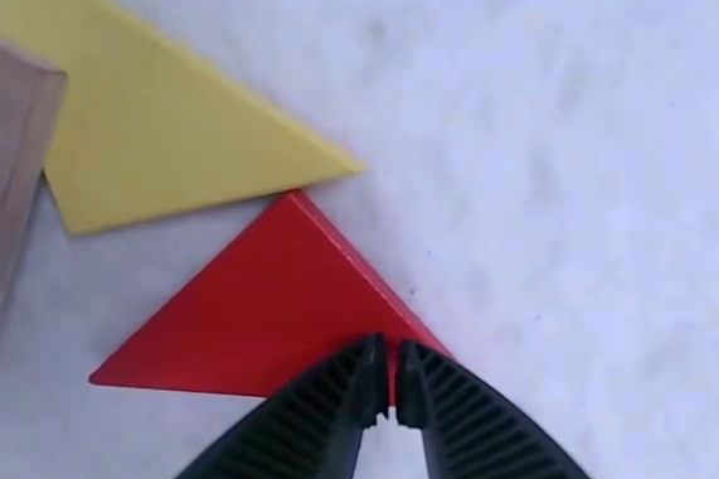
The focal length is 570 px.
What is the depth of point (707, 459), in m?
0.143
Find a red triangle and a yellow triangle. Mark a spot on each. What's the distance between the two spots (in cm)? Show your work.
Red triangle: pixel (290, 293), depth ~ 12.8 cm
Yellow triangle: pixel (160, 138), depth ~ 12.2 cm
Gap in the image plane ~ 4.2 cm
Depth gap = 12.8 - 12.2 = 0.6 cm
Distance = sqrt(gap in the image plane**2 + depth gap**2) = sqrt(4.2**2 + 0.6**2) = 4.2 cm
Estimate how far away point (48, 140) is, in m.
0.124
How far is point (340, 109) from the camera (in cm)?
12.4
